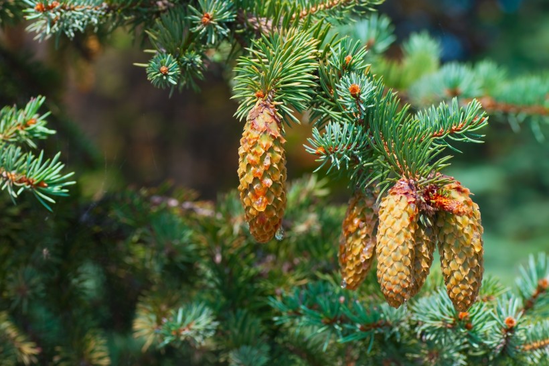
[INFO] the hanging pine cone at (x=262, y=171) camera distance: 46 centimeters
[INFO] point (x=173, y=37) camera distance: 54 centimeters
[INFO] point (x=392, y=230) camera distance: 45 centimeters
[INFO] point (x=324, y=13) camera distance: 56 centimeters
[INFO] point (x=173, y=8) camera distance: 56 centimeters
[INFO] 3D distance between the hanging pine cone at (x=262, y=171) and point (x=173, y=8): 16 centimeters
